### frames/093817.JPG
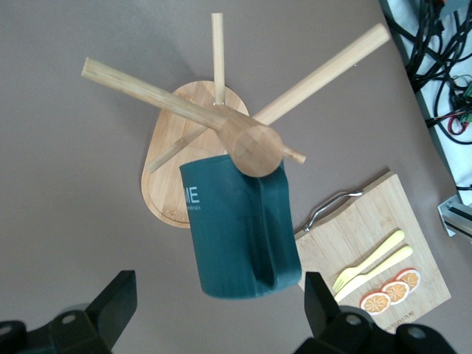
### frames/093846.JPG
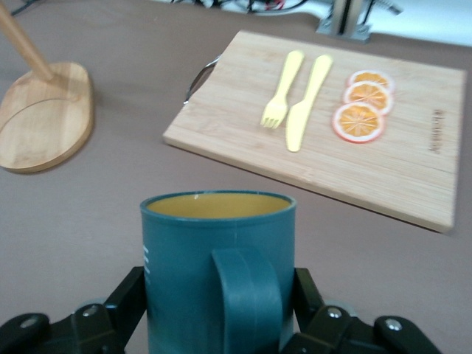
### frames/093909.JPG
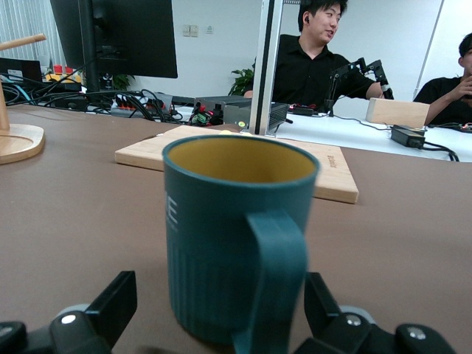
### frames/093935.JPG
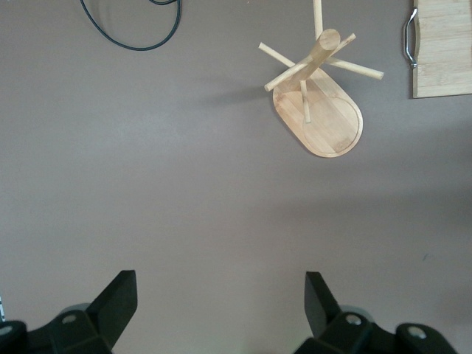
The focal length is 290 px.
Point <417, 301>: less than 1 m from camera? yes
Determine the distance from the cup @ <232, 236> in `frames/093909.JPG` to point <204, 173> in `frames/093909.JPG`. The straight-line distance between the cup @ <232, 236> in `frames/093909.JPG` and point <204, 173> in `frames/093909.JPG` is 0.068 m.
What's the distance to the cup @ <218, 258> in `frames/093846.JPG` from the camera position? Along the camera's viewing axis, the cup @ <218, 258> in `frames/093846.JPG` is 0.102 m out.
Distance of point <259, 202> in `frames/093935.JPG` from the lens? The image puts point <259, 202> in `frames/093935.JPG` at a depth of 0.653 m.
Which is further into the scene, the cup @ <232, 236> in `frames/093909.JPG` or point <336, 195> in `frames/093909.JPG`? From the camera's viewpoint, the farther of the cup @ <232, 236> in `frames/093909.JPG` and point <336, 195> in `frames/093909.JPG` is point <336, 195> in `frames/093909.JPG`.
